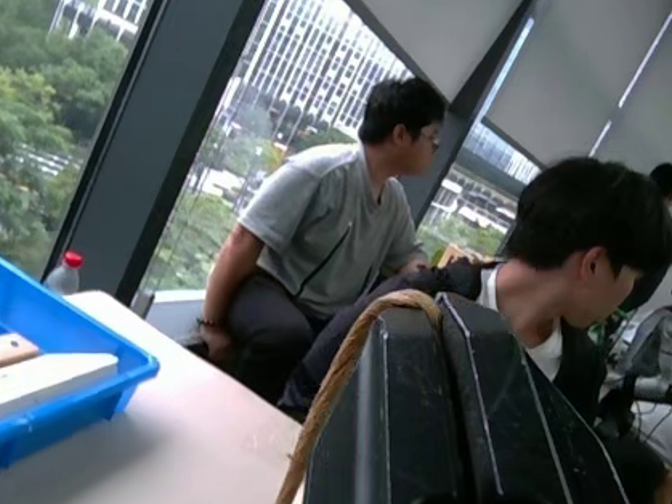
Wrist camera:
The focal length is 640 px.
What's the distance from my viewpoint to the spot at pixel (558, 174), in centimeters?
It's about 84.3cm away.
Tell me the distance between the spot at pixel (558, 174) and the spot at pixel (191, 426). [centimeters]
About 56.3cm, straight-line.
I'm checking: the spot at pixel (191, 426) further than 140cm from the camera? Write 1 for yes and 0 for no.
0
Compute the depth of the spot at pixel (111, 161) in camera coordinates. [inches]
Roughly 57.1in from the viewpoint.
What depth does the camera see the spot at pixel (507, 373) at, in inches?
Estimated at 2.8in.
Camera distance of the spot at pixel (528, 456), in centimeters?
It's about 6.0cm away.
